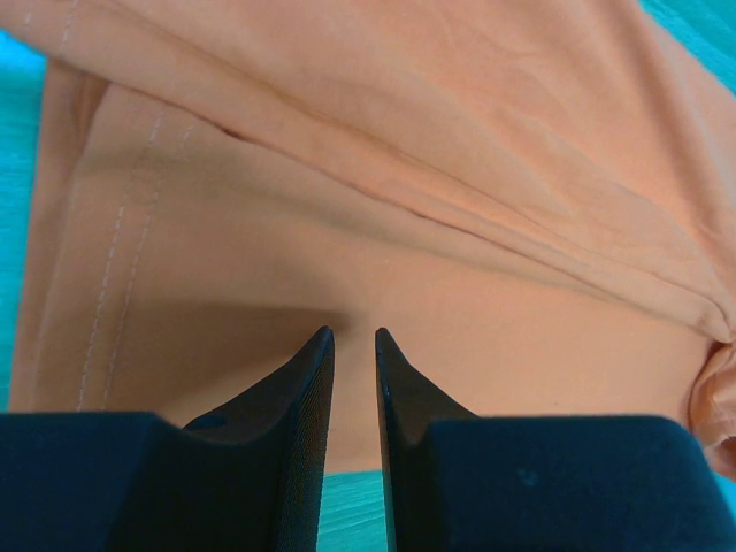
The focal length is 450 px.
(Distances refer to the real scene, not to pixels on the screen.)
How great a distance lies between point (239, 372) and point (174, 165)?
68 mm

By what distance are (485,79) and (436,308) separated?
0.087 meters

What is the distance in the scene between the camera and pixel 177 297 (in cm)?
13.1

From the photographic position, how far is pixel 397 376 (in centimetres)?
10.1

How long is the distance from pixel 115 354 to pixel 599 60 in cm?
20.8

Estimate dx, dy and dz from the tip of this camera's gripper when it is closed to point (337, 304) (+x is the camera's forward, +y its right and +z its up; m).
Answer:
(0.010, -0.005, 0.011)

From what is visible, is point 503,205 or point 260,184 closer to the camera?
point 260,184

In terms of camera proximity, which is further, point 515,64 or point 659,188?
point 659,188

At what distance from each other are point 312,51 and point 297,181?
3.7cm

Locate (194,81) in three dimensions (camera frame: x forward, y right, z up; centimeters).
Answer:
(11.6, -4.6, 5.2)

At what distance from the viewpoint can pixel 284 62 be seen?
12.6 cm

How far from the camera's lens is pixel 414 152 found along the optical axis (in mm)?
154

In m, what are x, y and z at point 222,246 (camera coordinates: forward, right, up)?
(0.134, -0.044, 0.010)

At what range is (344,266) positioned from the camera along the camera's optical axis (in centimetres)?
15.6

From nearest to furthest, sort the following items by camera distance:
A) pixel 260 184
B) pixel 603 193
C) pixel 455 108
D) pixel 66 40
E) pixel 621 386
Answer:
pixel 66 40, pixel 260 184, pixel 455 108, pixel 603 193, pixel 621 386

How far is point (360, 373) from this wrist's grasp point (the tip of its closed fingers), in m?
0.029

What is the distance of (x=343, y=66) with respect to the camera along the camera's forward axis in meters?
0.135

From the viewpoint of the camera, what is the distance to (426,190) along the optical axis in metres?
0.160

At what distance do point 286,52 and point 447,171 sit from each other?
68 millimetres

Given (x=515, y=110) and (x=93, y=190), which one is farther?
(x=515, y=110)

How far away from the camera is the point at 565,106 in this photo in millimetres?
182

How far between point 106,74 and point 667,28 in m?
0.223

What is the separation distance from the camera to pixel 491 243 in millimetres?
183

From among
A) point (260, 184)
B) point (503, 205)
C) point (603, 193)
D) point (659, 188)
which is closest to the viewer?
point (260, 184)

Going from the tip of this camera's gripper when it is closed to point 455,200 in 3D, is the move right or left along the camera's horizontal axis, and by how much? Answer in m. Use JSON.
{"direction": "right", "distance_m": 0.038}

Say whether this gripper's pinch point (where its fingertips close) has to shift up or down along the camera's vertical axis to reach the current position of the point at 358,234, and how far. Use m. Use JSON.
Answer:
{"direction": "up", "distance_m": 0.035}

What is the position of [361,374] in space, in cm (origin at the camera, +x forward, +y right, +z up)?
(17.3, -0.4, -3.6)
